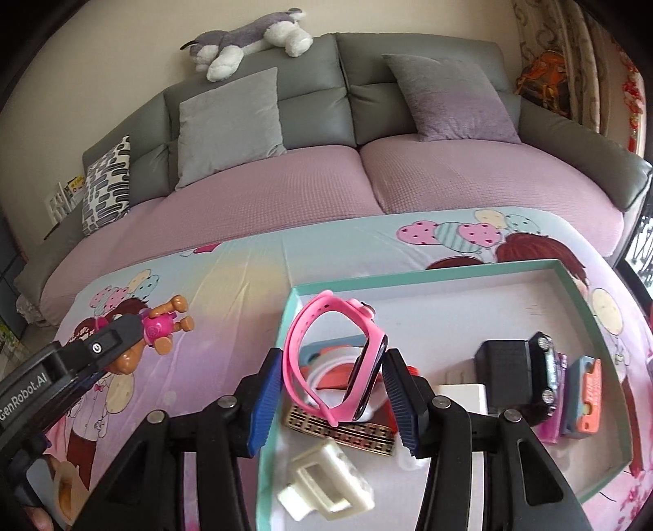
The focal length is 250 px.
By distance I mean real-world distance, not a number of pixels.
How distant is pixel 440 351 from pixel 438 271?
0.07m

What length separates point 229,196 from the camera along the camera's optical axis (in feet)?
1.72

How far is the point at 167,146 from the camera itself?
0.81 metres

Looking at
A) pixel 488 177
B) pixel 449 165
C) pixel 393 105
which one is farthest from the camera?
pixel 393 105

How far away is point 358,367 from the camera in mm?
114

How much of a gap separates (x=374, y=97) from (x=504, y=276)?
0.82 metres

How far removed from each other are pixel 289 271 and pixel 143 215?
0.84m

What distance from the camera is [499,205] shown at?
14.55 inches

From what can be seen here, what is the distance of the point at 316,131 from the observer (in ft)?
2.46

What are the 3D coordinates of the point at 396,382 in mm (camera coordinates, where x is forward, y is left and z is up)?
(95, -27, -38)

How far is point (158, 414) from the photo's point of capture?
0.221 feet

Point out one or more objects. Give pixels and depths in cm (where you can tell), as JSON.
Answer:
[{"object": "white clip", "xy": [326, 481], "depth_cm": 12.0}, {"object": "pink watch", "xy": [326, 355], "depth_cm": 16.4}, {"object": "black adapter", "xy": [504, 367], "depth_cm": 14.0}, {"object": "patterned box", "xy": [347, 433], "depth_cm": 15.0}, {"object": "black toy car", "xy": [545, 369]}]

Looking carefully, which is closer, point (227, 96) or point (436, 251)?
point (436, 251)

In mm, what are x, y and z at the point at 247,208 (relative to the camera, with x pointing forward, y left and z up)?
(464, 166, 161)

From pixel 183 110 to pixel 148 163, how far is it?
309 mm

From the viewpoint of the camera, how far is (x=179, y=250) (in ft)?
1.38

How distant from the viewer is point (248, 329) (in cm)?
24.7

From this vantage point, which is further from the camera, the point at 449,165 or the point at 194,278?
the point at 449,165
